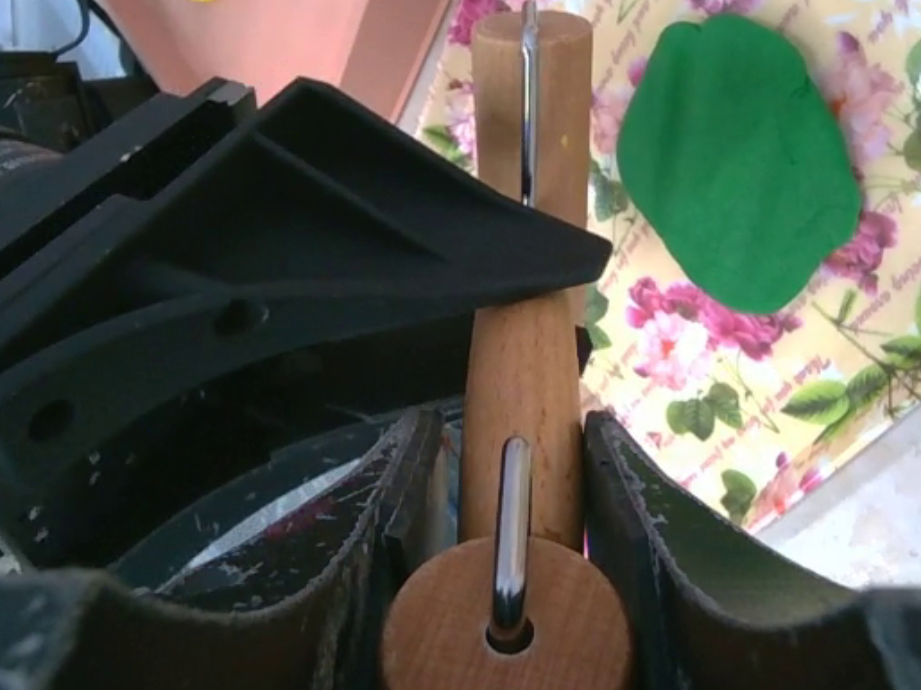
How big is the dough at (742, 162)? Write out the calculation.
Real size: about 8.7 cm
Endpoints: (656, 45), (818, 266)
Apparent size = sqrt((818 - 656)^2 + (266 - 45)^2) = 274 px
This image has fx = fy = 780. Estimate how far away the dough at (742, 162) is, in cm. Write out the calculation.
Depth = focal length * real size / apparent size = 780 * 8.7 / 274 = 24.8 cm
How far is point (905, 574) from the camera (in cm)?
25.8
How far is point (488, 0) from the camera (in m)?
0.30
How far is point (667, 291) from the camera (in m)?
0.28
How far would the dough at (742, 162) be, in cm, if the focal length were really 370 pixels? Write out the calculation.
Depth = focal length * real size / apparent size = 370 * 8.7 / 274 = 11.7 cm
